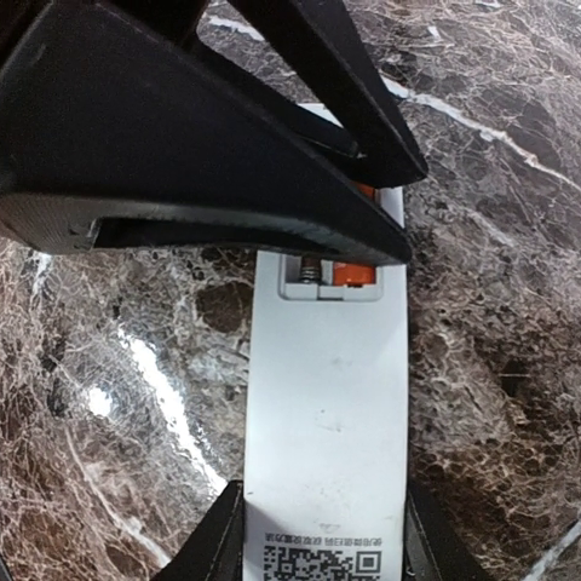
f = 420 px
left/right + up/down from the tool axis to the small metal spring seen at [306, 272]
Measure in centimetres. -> 0 centimetres to the left / 5 centimetres up
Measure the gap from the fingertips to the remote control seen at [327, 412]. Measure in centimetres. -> Approx. 3 centimetres
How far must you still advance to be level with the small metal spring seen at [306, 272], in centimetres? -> Approx. 3 centimetres
